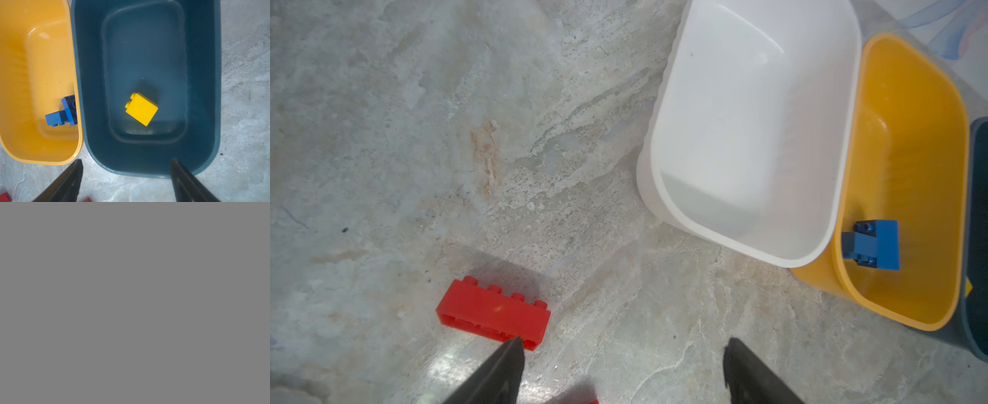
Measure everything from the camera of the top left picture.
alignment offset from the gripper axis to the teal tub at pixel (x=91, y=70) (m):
0.050 left / 0.049 up
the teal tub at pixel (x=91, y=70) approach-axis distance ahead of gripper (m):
0.113
